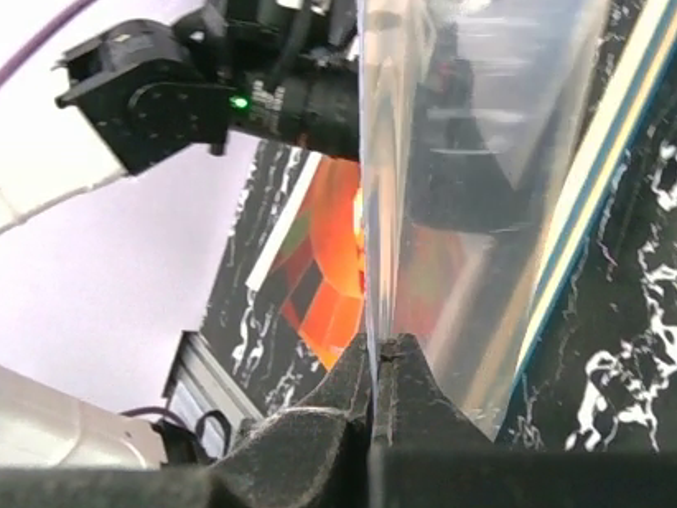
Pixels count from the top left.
<question>Taking 80 inches as the threshold, is the point at 201,370 beyond it from the camera?
A. No
B. Yes</question>
<answer>A.</answer>
<question>How far back from the lens is the point at 335,421?
A. 1.8 inches
B. 7.5 inches
C. 15.6 inches
D. 3.6 inches</question>
<answer>D.</answer>
<question>Is the point at 603,172 or the point at 83,307 the nearer one?
A. the point at 603,172
B. the point at 83,307</question>
<answer>A.</answer>
<question>What distance is the point at 206,116 from the camera at?
A. 16.4 inches
B. 7.7 inches
C. 34.6 inches</question>
<answer>A.</answer>
<question>Estimate how far from the lens the point at 155,493 is.
A. 1.9 inches
B. 1.3 inches</question>
<answer>B.</answer>
